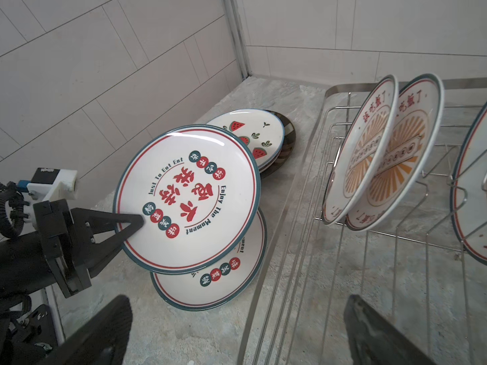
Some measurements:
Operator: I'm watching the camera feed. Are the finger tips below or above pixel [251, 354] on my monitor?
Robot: above
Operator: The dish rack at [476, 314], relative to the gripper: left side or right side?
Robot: right
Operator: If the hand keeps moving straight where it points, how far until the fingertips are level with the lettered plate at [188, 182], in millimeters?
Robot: 223
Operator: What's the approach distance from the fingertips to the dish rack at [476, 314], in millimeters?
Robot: 87
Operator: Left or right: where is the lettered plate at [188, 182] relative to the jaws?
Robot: left
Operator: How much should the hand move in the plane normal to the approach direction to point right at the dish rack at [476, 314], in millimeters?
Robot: right: 260; down: 135
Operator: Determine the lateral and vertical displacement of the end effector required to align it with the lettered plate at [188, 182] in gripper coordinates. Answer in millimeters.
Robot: left: 57; down: 58
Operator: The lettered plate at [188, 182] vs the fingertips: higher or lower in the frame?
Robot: higher
